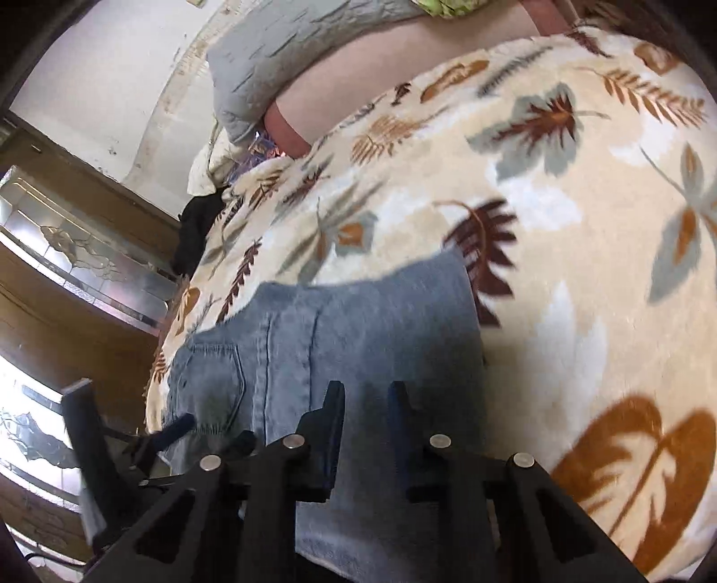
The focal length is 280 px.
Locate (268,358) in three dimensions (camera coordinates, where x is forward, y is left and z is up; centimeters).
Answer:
(23.3, 8.5, -3.7)

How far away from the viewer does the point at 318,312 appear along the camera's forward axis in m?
0.22

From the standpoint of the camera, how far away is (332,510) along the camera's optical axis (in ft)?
0.46

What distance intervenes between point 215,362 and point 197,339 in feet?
0.23

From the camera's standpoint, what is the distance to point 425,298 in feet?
0.54

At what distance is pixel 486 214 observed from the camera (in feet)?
0.58

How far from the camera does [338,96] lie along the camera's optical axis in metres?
0.48

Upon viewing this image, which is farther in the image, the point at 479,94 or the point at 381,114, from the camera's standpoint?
the point at 381,114

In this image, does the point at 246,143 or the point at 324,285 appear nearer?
the point at 324,285

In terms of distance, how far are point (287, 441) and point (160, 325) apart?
4.371 ft

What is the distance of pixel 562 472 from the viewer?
85 millimetres

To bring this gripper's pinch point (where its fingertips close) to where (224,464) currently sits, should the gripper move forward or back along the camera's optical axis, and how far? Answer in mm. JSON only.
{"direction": "back", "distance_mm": 65}

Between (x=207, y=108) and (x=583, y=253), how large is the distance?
3.954ft

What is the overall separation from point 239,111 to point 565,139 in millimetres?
729

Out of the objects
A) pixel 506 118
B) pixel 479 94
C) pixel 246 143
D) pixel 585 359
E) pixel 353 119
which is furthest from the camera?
pixel 246 143

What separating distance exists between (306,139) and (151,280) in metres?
1.02

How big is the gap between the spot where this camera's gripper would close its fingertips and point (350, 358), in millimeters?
53

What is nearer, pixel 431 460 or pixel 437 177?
pixel 431 460

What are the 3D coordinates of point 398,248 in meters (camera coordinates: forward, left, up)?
(0.223, -0.029, 0.056)

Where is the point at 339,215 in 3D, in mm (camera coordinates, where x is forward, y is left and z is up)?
(311, 28, 120)

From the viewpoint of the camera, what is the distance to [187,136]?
0.80 meters

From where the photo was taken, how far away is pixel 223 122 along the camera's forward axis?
1.798 ft

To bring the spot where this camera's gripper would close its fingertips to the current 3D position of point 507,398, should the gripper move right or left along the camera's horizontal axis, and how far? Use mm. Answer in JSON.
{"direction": "right", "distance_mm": 72}

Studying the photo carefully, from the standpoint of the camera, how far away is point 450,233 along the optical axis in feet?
0.63

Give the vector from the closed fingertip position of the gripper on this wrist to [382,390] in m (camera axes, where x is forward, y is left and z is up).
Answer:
(0.025, -0.010, -0.007)

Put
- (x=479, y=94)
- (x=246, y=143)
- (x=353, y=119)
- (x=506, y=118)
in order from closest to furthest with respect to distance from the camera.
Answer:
(x=506, y=118)
(x=479, y=94)
(x=353, y=119)
(x=246, y=143)
